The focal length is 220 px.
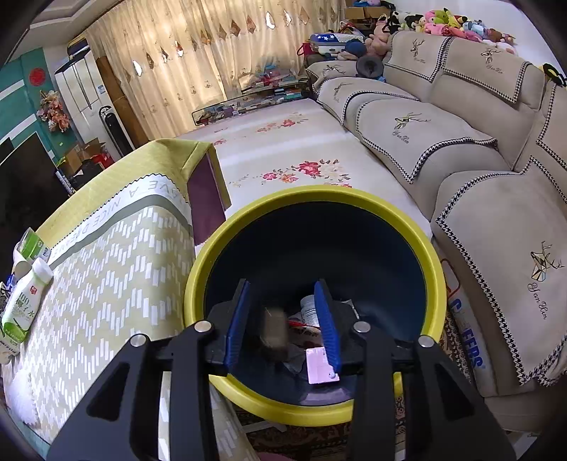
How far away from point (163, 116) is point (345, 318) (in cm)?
296.1

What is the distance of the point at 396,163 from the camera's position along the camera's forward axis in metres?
0.795

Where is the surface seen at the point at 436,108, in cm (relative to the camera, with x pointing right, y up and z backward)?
(86.7, 69.5, -83.9)

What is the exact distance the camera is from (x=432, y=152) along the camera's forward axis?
600 millimetres

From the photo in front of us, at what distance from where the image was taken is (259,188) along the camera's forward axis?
1.066m

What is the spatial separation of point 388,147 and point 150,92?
104.74 inches

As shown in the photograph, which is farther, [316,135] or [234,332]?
[316,135]

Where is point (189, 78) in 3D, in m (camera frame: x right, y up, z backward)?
(-1.104, 1.842, -1.956)

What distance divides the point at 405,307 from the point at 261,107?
2.305 metres

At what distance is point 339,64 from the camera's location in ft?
4.623

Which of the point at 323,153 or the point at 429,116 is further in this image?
the point at 323,153

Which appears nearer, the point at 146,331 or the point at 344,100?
the point at 146,331

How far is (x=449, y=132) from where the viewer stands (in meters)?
0.608

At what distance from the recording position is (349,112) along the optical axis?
1137 millimetres

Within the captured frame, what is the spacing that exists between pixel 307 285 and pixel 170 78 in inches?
110.81

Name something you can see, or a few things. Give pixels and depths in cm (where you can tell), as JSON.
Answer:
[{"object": "blurred brown scrap", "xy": [274, 327]}, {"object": "yellow-rimmed bin", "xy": [198, 269], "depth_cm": 19.9}]

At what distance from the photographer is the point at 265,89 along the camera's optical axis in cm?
199.5

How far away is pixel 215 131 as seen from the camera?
1852mm
